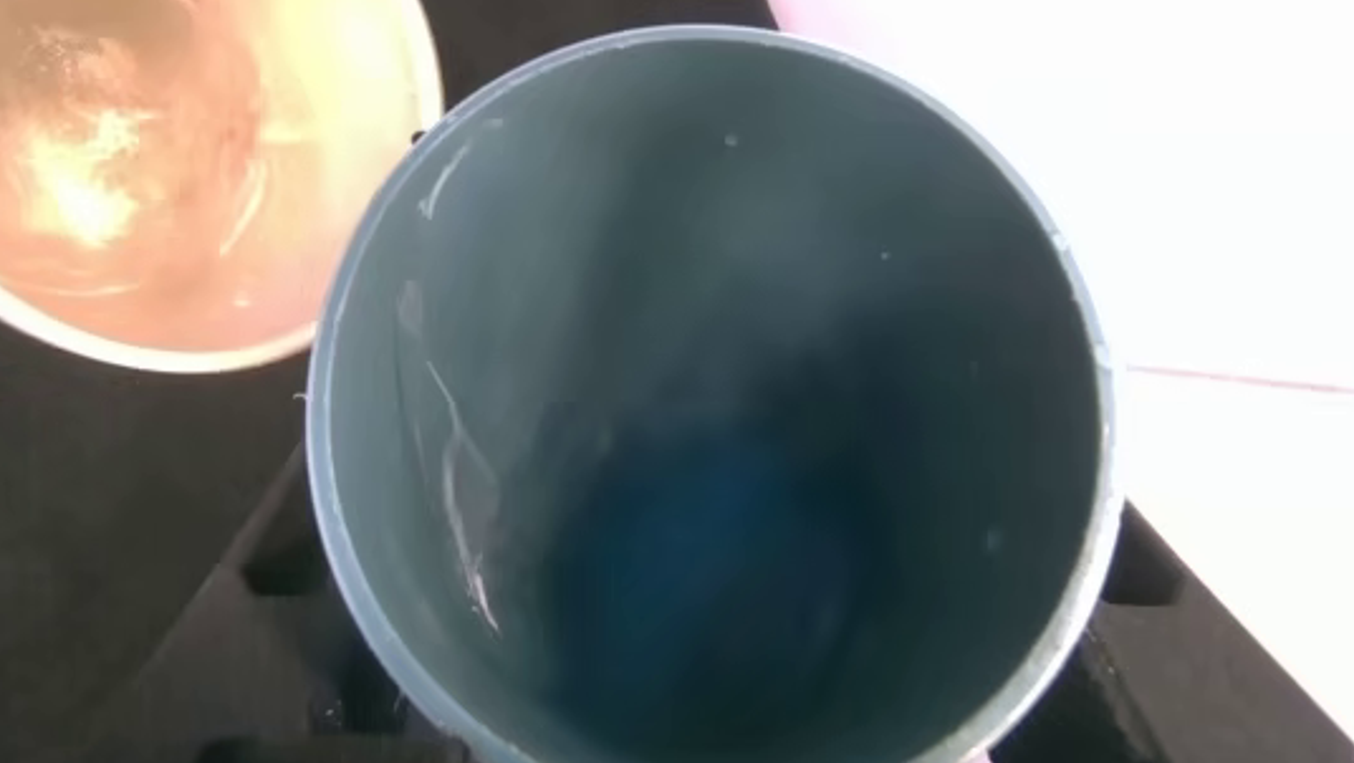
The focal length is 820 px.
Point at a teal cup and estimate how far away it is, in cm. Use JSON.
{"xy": [713, 423], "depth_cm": 12.7}
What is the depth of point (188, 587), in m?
0.213
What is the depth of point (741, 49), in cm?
8.4
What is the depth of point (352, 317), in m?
0.079
